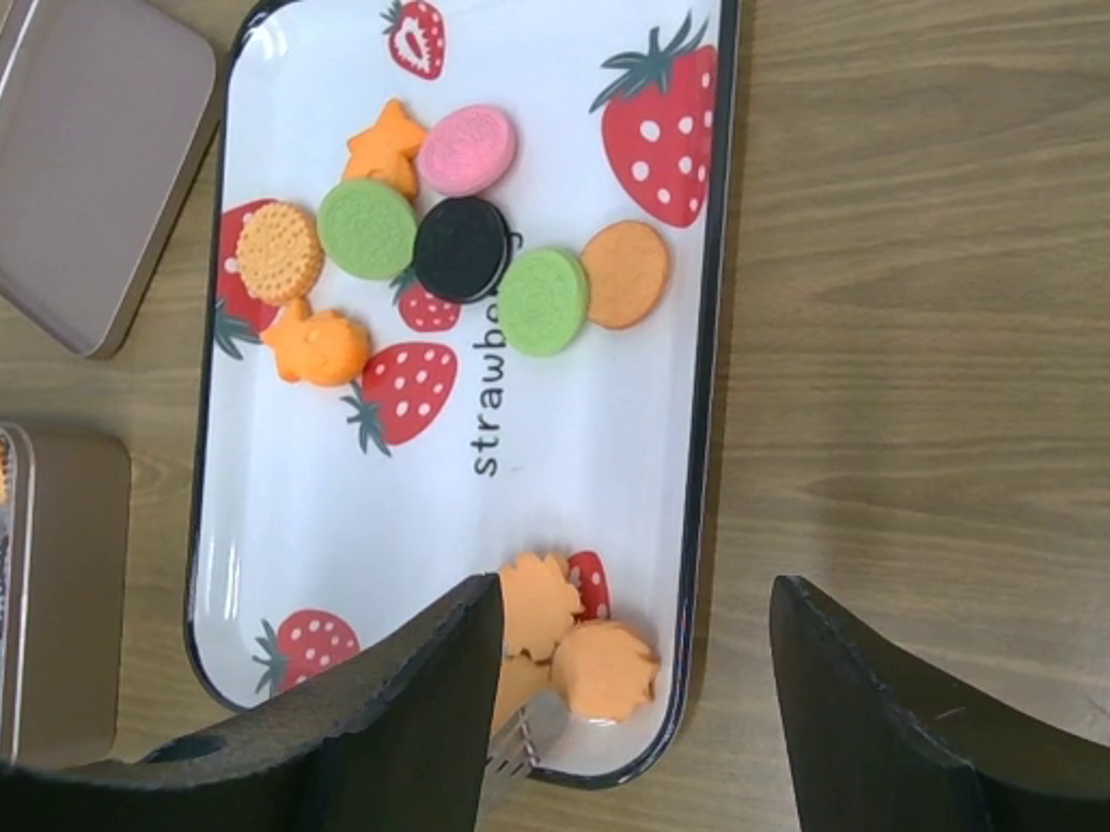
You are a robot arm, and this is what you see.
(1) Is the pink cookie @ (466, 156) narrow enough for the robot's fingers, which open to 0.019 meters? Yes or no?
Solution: No.
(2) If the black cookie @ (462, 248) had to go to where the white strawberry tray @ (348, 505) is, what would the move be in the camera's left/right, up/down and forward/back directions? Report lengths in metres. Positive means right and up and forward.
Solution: -0.06, -0.11, +0.03
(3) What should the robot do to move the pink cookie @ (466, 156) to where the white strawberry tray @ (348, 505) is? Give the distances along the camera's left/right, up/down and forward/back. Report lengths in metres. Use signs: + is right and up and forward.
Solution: -0.06, -0.15, +0.04
